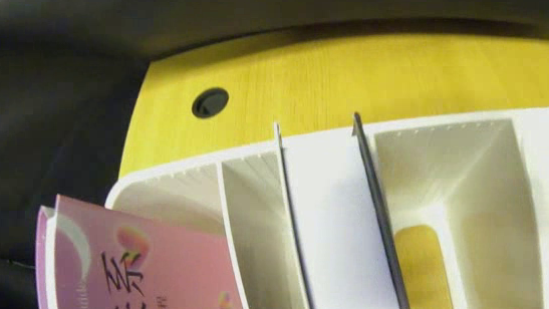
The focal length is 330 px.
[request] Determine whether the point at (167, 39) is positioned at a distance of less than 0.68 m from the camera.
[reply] yes
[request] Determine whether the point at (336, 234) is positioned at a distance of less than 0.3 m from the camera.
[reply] yes
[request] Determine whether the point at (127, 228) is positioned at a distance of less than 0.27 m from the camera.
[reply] yes
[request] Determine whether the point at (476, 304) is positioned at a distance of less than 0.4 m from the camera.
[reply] yes
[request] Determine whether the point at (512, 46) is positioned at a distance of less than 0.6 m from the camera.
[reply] yes
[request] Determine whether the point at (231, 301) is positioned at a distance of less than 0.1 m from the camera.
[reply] no
